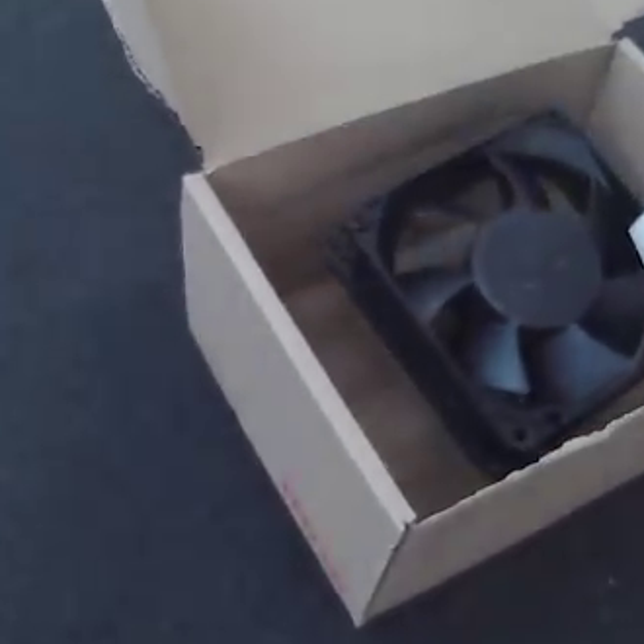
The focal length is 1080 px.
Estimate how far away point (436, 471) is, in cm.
37.3
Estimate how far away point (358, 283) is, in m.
0.359
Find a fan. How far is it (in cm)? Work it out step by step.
Location: (535, 283)
Edges: (434, 168), (612, 403)
Apparent size = sqrt((612 - 434)^2 + (403 - 168)^2) = 295 px
Real size ≈ 9.5 cm
Distance = focal length * real size / apparent size = 1080 * 9.5 / 295 = 34.8 cm
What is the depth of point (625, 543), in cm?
36.9
